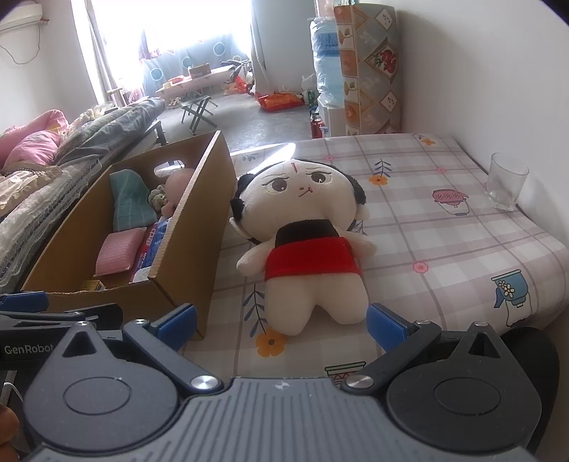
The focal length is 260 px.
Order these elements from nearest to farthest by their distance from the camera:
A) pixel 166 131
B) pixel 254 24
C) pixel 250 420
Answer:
pixel 250 420 < pixel 254 24 < pixel 166 131

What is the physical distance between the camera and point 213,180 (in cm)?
39.2

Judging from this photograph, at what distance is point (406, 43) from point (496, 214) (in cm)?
64.7

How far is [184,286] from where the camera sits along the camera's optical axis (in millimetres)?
256

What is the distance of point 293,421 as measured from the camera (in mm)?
43

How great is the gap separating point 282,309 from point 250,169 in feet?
1.232

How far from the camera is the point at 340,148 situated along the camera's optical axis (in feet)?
1.776

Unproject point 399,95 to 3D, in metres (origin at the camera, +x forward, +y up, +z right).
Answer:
(0.723, 0.486, 0.384)

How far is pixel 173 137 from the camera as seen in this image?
216.1 cm

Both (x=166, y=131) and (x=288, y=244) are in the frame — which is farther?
(x=166, y=131)

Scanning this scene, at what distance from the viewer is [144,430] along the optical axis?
1.40 inches

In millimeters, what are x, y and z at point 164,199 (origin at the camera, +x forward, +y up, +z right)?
(486, 85, -236)

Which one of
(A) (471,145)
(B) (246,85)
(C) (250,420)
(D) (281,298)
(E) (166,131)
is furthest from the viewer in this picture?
(B) (246,85)

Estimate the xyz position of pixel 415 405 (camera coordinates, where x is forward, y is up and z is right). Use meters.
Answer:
(0.043, -0.035, 0.028)

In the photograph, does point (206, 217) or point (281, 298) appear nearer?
point (281, 298)

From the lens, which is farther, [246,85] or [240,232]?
[246,85]

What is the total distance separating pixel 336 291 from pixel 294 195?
4.20 inches

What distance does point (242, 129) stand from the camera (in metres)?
1.947

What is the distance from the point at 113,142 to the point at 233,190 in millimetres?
745

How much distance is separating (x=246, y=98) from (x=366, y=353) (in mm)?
3110

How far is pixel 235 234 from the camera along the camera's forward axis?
39.8cm

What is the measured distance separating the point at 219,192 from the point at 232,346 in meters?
0.245

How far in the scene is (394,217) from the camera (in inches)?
14.49
